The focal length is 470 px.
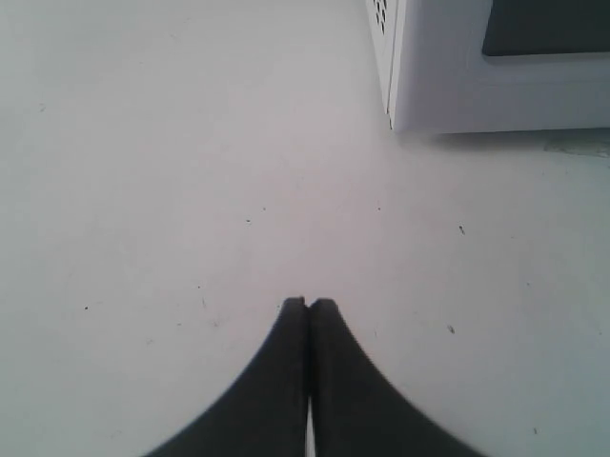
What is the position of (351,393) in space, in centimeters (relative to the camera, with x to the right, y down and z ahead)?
(0.8, 3.0, 7.5)

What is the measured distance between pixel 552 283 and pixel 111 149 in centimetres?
33.8

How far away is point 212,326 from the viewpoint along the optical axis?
26.3 centimetres

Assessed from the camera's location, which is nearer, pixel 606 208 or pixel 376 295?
pixel 376 295

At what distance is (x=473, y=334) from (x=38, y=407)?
0.737 feet

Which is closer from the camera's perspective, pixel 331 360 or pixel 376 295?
pixel 331 360

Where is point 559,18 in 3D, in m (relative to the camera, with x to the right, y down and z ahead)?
(0.156, -0.115, 0.288)

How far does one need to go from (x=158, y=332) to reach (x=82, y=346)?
0.04 meters

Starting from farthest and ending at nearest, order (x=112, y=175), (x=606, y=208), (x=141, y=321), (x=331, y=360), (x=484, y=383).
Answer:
(x=112, y=175)
(x=606, y=208)
(x=141, y=321)
(x=484, y=383)
(x=331, y=360)

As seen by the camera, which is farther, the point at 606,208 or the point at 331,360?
the point at 606,208

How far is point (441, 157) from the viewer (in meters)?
0.36

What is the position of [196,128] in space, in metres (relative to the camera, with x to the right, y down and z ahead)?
(-0.093, -0.069, 0.409)

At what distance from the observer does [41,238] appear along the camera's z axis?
0.32 meters

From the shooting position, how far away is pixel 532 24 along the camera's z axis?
29.1cm

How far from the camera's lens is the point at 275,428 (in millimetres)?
65

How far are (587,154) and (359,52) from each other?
0.793 ft

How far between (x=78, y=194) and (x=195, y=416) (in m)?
0.20

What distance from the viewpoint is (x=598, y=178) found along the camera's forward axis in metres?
0.34

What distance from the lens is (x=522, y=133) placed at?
15.01 inches

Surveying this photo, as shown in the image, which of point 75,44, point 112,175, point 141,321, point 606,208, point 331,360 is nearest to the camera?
point 331,360

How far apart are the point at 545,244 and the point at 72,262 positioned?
0.30 meters

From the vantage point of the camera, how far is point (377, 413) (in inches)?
2.73

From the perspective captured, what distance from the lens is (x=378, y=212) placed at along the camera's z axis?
322 mm
